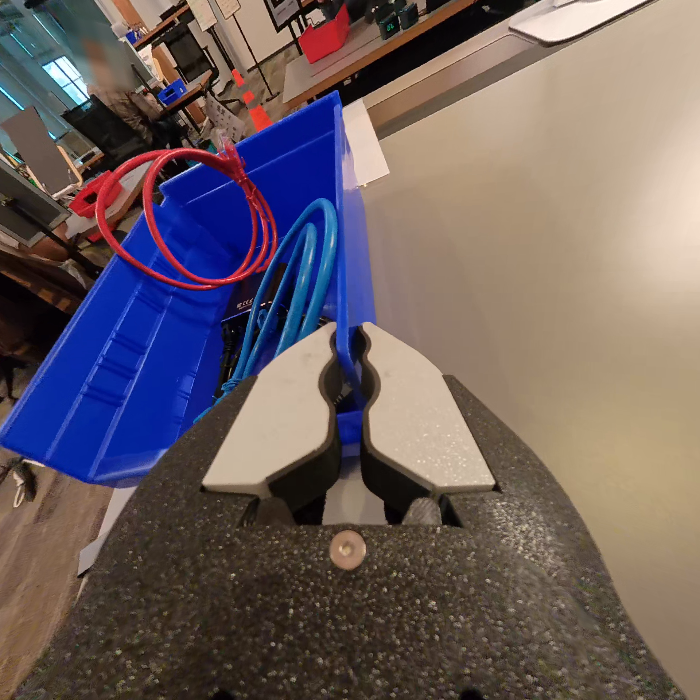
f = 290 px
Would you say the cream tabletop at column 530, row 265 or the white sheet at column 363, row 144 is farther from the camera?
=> The white sheet.
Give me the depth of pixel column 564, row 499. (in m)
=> 0.061 m.
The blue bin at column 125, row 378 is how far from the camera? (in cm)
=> 22.2 cm.
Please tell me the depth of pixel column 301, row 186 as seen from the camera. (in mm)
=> 317 mm.
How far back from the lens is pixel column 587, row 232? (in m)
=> 0.208 m.
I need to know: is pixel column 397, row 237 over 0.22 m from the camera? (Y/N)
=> Y.
